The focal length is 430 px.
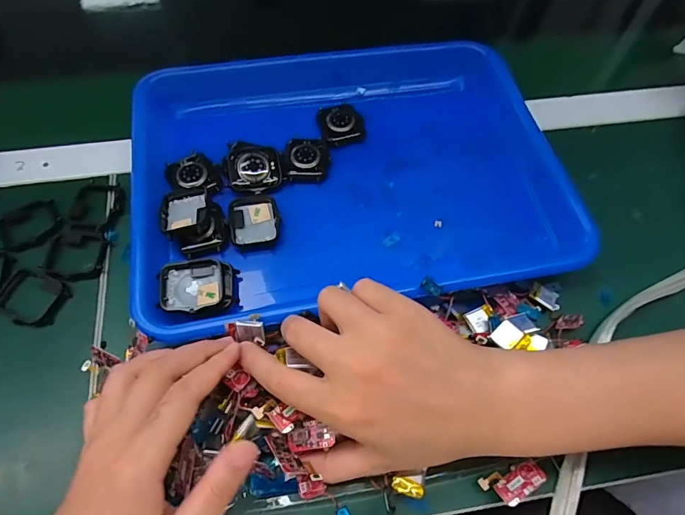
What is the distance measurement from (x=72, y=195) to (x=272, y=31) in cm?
53.1

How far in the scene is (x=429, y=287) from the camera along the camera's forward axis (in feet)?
0.931

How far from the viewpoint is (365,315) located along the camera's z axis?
22.9cm

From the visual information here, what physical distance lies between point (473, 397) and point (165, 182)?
0.272 meters

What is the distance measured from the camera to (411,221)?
0.343 metres

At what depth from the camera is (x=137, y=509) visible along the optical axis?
184mm

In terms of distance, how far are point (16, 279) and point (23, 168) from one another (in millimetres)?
112

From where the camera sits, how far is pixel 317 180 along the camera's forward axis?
1.150ft

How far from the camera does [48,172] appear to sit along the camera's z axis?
36.9 cm

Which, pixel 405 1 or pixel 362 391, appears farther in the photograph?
pixel 405 1

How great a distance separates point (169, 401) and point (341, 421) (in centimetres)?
8.5

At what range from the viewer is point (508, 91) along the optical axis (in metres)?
0.391

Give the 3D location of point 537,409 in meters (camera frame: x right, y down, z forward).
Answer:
(0.097, 0.076, 0.215)

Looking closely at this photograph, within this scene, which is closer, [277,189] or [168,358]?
[168,358]

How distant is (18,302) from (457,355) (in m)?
0.307

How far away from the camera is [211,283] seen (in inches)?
11.76

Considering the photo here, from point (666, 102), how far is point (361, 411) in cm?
45.0

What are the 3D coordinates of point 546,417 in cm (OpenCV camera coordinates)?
(10.1, 7.9, 21.5)

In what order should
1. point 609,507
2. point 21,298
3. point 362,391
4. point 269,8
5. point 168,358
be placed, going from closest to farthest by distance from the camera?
point 362,391 < point 168,358 < point 21,298 < point 609,507 < point 269,8

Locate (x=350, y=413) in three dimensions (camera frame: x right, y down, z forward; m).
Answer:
(0.004, 0.076, 0.209)

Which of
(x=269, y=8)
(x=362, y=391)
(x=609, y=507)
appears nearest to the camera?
(x=362, y=391)

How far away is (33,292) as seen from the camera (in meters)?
0.310

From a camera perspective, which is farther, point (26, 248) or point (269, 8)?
point (269, 8)
